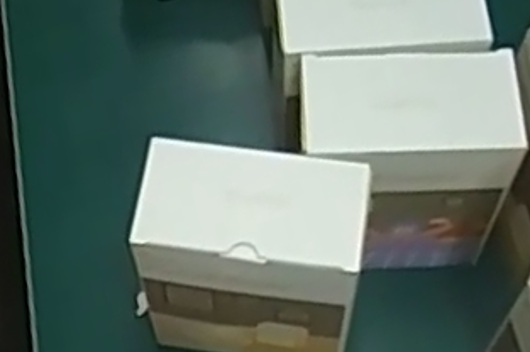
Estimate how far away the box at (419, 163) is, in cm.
64.6
